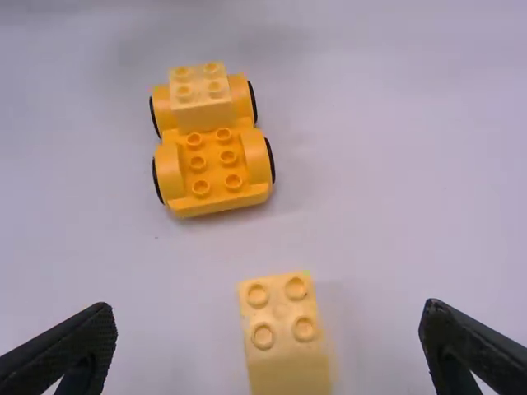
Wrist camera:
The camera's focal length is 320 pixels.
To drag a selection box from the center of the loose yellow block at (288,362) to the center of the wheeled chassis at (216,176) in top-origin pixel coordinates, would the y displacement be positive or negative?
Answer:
Negative.
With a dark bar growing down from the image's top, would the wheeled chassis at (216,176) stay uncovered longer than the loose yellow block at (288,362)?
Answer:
No.
